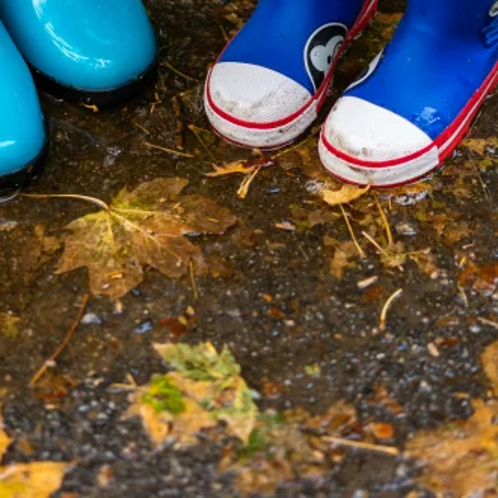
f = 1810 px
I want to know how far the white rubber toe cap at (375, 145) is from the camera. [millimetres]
1111
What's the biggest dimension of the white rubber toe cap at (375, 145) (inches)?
3
